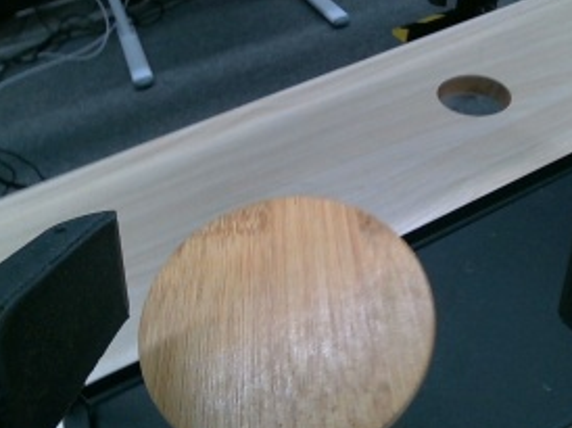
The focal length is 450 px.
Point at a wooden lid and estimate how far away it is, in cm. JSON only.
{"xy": [287, 337], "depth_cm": 9.9}
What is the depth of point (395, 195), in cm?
26.6
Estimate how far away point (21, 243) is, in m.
0.269
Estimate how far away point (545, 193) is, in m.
0.231
